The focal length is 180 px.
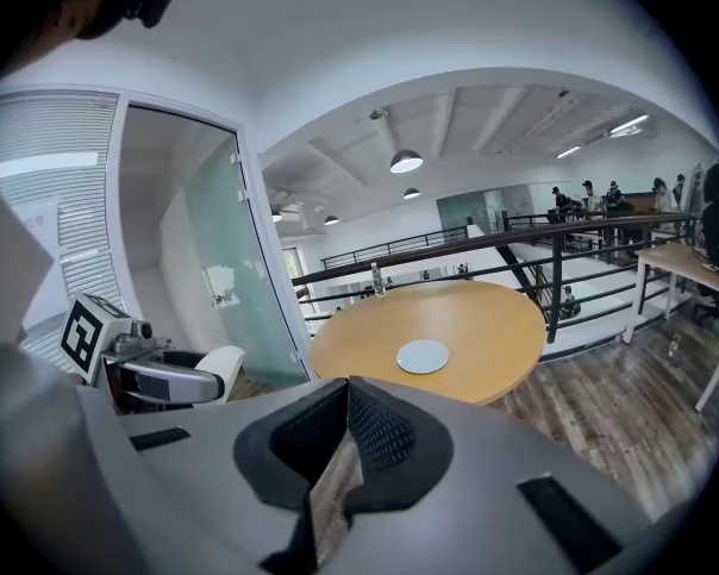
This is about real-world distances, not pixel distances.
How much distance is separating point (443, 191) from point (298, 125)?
5.848 m

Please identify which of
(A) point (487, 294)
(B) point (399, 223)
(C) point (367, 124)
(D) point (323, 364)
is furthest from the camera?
(B) point (399, 223)

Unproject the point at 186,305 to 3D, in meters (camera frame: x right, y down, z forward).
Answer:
(-2.222, 0.232, 1.751)

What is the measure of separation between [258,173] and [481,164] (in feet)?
22.725

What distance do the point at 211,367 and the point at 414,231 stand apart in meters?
6.606

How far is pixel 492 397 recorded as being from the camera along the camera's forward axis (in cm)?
30.7

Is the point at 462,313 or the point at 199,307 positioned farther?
the point at 199,307

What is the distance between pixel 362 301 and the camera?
45.52 inches

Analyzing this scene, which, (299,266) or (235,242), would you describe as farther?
(299,266)

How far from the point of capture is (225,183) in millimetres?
1151

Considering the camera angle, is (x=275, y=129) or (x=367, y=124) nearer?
(x=275, y=129)

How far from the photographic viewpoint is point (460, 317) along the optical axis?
65.7cm

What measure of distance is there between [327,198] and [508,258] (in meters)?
6.136

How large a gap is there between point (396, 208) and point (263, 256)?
5740mm

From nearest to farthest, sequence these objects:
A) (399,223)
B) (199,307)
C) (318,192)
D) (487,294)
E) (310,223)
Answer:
(487,294), (199,307), (310,223), (318,192), (399,223)

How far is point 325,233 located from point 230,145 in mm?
5856

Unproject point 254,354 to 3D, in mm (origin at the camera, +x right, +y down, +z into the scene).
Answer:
(-1079, 690, 1624)

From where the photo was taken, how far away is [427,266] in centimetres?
557.5

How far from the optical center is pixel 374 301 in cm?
110.1

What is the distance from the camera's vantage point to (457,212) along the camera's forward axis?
18.722ft

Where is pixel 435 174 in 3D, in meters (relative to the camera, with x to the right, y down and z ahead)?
(2.587, -3.822, 5.300)

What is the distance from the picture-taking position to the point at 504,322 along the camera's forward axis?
53.0cm

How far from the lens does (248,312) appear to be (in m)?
1.458
